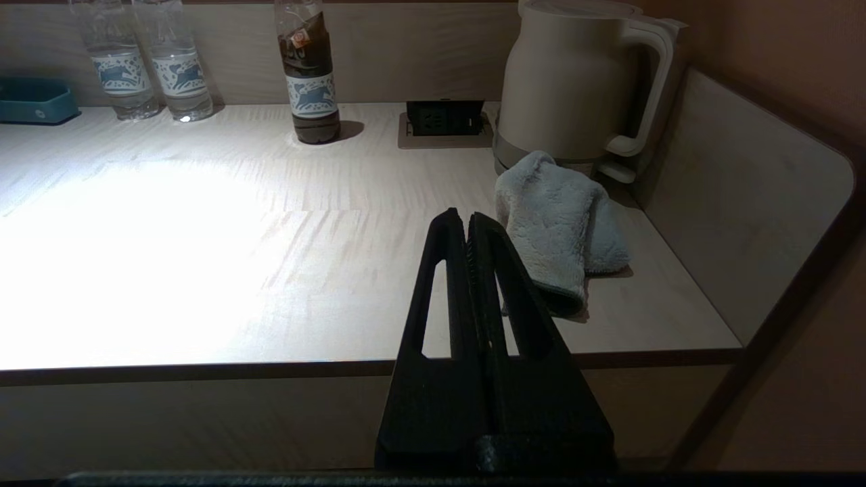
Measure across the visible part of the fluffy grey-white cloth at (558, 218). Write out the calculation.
Physical span ≈ 12.0 cm
Opposite edges: (524, 157), (590, 273)
Span in pixels = √((590 − 524)² + (273 − 157)²) = 133 px
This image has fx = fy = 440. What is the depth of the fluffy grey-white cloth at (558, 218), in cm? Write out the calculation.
Distance from the camera = focal length × physical span / span in pixels = 440 × 12.0 / 133 = 39.7 cm
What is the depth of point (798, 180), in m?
0.281
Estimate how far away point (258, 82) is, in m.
0.714
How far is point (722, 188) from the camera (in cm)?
35.1
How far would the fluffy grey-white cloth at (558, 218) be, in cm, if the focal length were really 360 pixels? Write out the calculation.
Distance from the camera = focal length × physical span / span in pixels = 360 × 12.0 / 133 = 32.5 cm
